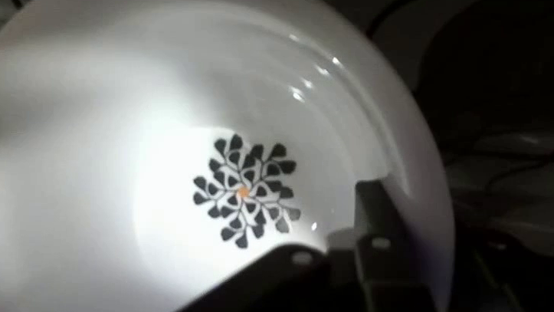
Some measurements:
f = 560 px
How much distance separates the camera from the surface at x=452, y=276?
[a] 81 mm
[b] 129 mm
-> [b] 129 mm
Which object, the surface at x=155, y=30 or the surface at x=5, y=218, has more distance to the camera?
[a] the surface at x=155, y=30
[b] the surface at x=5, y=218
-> [b] the surface at x=5, y=218
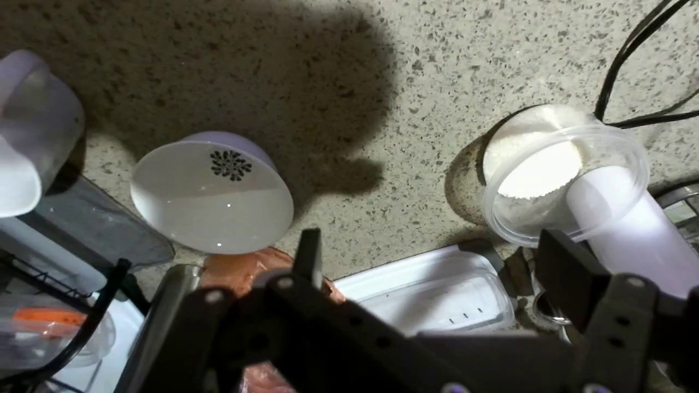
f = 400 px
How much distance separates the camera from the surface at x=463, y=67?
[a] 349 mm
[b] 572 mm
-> [a] 349 mm
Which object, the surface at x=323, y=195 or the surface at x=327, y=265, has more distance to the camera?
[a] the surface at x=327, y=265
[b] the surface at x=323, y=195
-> [a] the surface at x=327, y=265
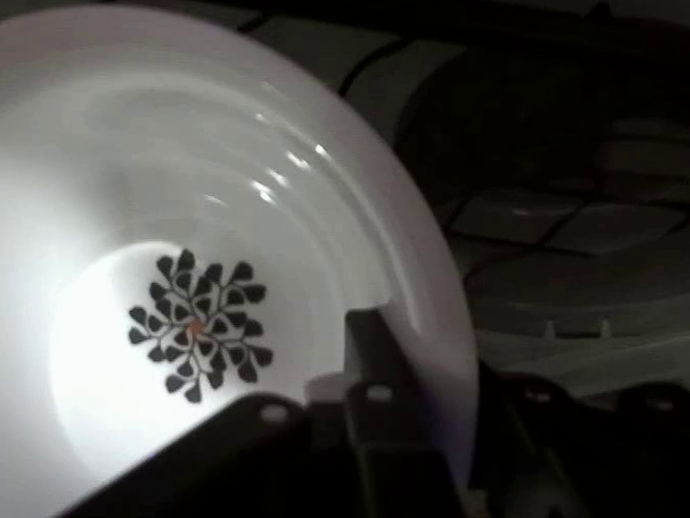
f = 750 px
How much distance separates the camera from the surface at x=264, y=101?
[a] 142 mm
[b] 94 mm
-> [a] 142 mm
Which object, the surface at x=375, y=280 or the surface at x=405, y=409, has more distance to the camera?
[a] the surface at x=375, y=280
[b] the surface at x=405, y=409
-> [a] the surface at x=375, y=280
